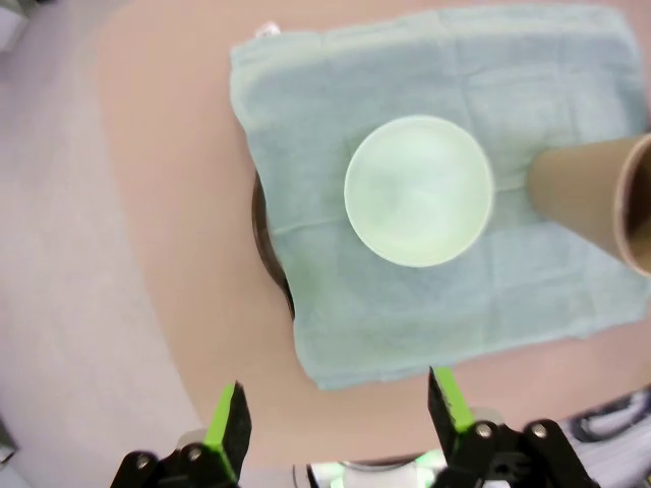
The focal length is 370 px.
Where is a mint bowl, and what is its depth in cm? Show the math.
Location: (419, 189)
Endpoints: (410, 115), (427, 266)
Apparent size = √((427 - 410)² + (266 - 115)²) = 152 px
Physical size ≈ 12.7 cm
Distance = focal length × physical size / apparent size = 370 × 12.7 / 152 = 30.9 cm
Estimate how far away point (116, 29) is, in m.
0.29
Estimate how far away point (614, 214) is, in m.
0.15
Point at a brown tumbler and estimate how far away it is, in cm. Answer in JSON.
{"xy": [600, 198], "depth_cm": 16.8}
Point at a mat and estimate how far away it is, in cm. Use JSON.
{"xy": [437, 295], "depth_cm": 33.9}
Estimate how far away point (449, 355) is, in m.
0.35
